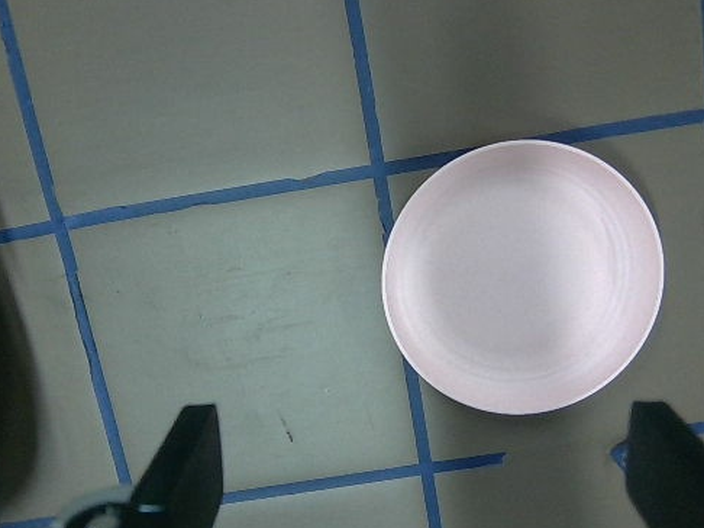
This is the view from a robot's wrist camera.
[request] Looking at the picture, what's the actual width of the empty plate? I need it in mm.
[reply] 198 millimetres.
